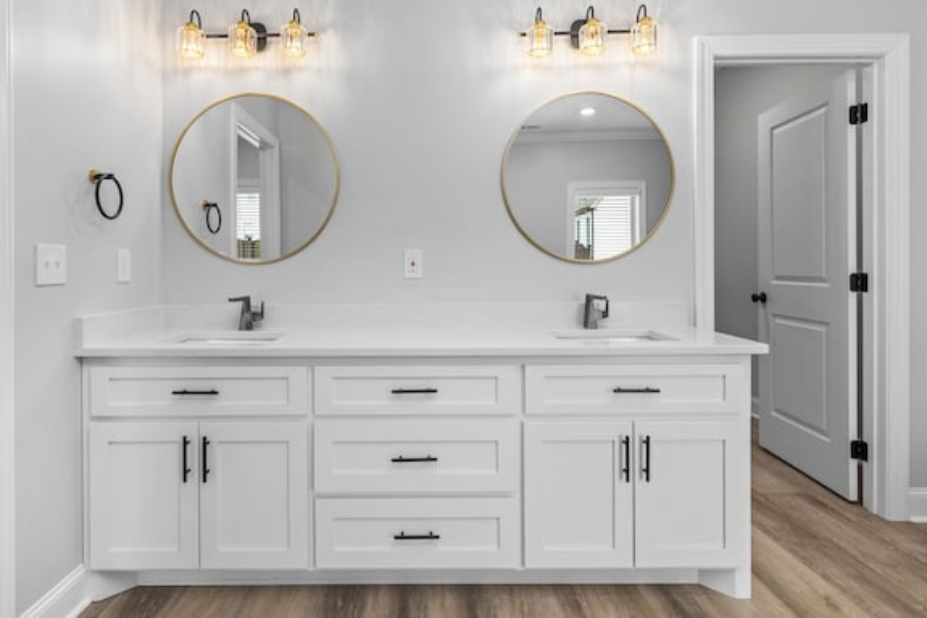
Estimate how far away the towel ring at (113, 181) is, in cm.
208.6
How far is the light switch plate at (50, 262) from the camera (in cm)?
183.3
